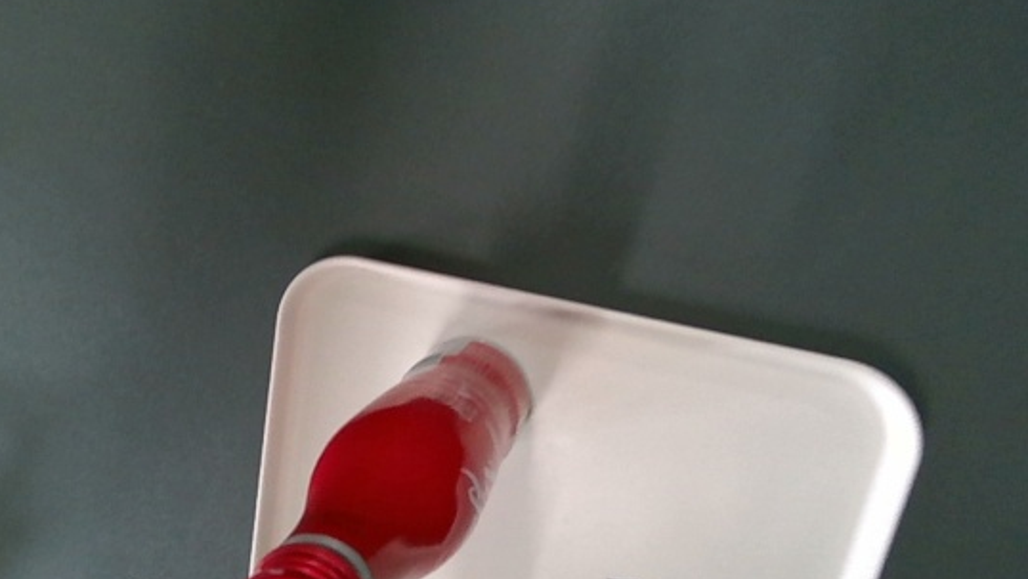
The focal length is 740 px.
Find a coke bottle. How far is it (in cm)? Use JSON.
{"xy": [413, 482], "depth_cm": 20.6}
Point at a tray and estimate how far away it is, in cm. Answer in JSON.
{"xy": [683, 514], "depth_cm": 31.5}
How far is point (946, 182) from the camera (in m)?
0.268
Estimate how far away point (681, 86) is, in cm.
28.5
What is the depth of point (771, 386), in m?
0.295
